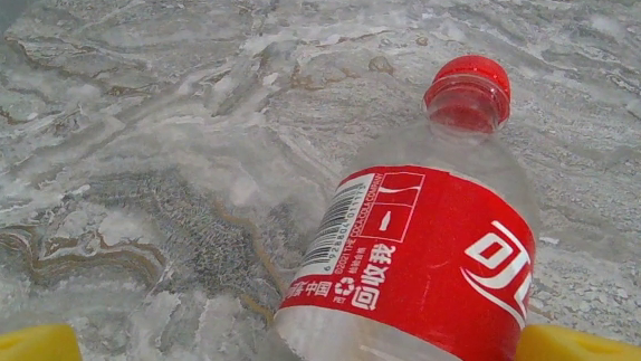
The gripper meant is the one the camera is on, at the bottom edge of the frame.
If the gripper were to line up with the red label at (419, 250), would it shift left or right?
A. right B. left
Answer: A
